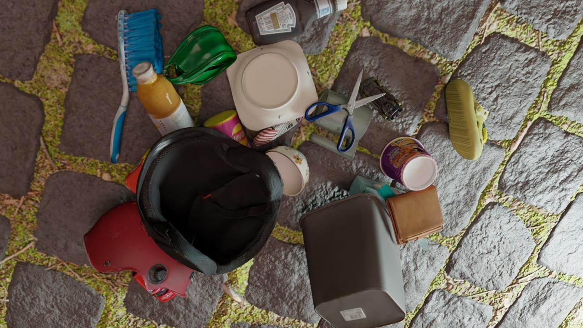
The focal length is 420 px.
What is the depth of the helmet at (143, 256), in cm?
86.6
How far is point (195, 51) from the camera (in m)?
0.743
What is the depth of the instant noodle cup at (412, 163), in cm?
93.5
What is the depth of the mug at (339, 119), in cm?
87.2
